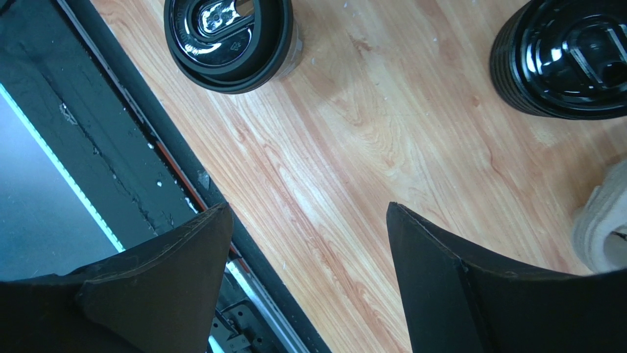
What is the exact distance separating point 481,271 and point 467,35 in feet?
0.840

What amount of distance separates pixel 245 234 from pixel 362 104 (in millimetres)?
193

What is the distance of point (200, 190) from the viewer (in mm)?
367

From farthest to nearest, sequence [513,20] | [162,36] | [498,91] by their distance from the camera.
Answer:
[162,36], [498,91], [513,20]

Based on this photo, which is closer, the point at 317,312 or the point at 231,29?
the point at 231,29

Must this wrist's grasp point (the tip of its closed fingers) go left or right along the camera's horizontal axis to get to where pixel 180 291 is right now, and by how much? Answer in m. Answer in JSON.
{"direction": "left", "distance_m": 0.037}

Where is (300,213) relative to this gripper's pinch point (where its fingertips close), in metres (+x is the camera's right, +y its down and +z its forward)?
(-0.009, 0.023, 0.185)

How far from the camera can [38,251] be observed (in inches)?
16.59

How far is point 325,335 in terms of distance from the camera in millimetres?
367

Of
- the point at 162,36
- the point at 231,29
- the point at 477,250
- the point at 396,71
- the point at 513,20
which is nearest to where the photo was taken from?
the point at 477,250

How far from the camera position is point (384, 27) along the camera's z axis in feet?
0.899

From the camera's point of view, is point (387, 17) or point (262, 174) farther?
point (262, 174)

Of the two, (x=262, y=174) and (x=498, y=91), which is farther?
(x=262, y=174)

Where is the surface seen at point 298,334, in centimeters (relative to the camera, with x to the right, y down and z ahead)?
(-1.4, 19.2, 38.0)

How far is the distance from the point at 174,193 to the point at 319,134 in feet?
0.598

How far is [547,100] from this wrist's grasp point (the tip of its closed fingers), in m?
0.170

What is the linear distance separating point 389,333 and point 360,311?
41mm

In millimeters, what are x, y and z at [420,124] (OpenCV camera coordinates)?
(101, -47, 288)

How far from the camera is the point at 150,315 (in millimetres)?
76

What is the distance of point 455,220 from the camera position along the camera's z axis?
0.303m

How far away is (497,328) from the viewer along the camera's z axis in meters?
0.062

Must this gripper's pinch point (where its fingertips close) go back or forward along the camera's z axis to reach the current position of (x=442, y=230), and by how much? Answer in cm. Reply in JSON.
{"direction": "back", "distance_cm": 4.2}

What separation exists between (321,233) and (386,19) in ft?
0.699

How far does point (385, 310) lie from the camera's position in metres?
0.343

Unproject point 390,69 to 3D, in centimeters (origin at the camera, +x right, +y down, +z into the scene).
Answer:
(7.2, -9.4, 28.2)

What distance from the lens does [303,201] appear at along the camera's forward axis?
0.331 meters

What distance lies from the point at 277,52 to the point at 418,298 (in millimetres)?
161
